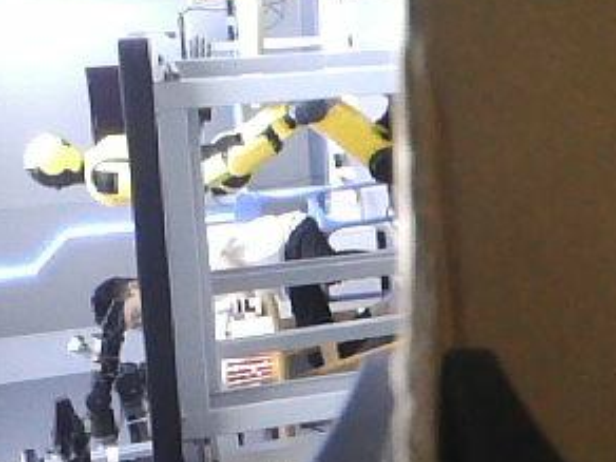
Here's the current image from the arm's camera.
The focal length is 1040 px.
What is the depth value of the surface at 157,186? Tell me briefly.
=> The distance between the lens and the surface at 157,186 is 1629 mm.
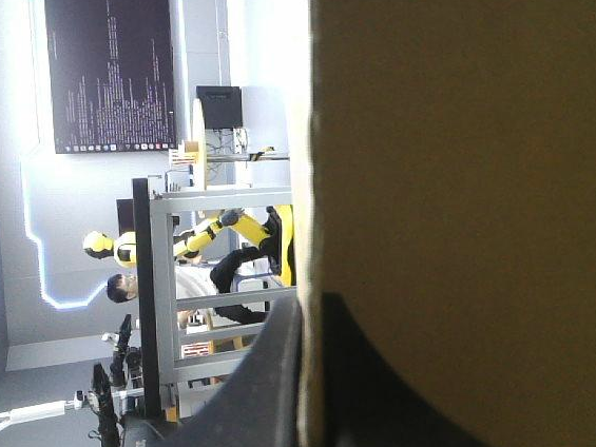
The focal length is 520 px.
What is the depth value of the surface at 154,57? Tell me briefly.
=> The distance between the lens and the surface at 154,57 is 4798 mm.
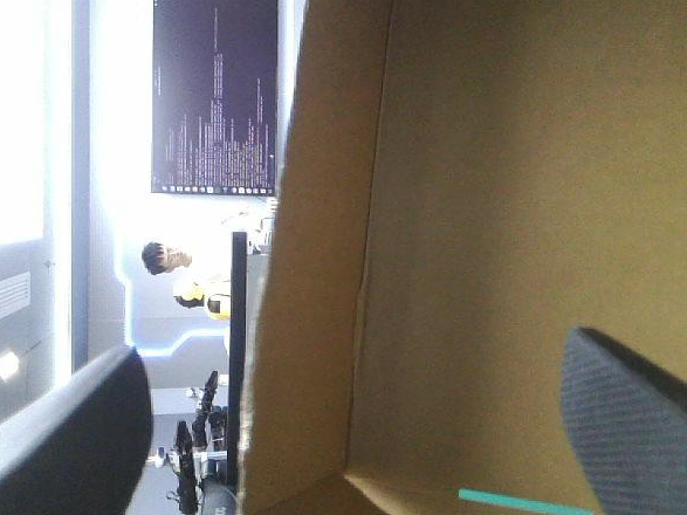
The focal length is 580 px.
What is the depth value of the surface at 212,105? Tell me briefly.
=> The distance between the lens and the surface at 212,105 is 4921 mm.
